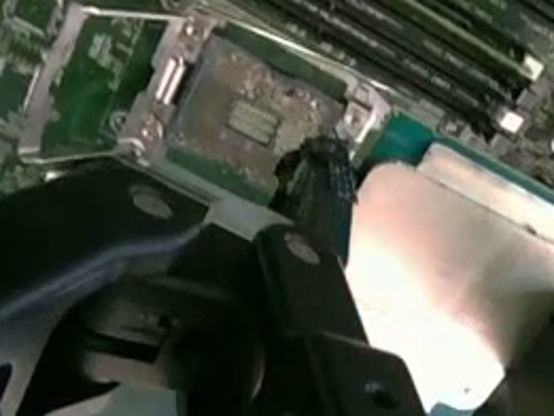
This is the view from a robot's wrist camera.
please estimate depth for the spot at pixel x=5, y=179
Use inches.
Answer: I'd estimate 15 in.
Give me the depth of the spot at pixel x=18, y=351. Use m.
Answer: The camera is 0.09 m from the spot at pixel x=18, y=351.
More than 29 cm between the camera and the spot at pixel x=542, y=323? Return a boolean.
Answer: false
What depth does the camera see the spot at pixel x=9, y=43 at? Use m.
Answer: Estimated at 0.36 m.
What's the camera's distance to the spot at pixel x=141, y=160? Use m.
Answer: I'd estimate 0.37 m.
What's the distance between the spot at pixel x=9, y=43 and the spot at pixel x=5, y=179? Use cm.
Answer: About 6 cm apart.
